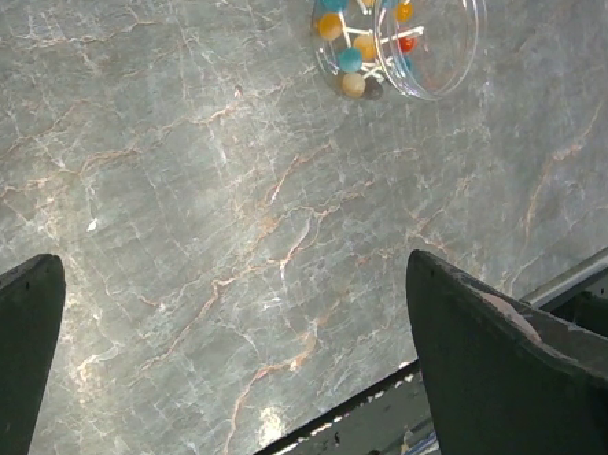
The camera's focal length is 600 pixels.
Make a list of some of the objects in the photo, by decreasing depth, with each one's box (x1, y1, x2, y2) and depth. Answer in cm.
- colorful lollipop: [340, 73, 366, 99], 36.1 cm
- colorful lollipop: [338, 47, 364, 73], 35.3 cm
- colorful lollipop: [317, 12, 343, 41], 34.7 cm

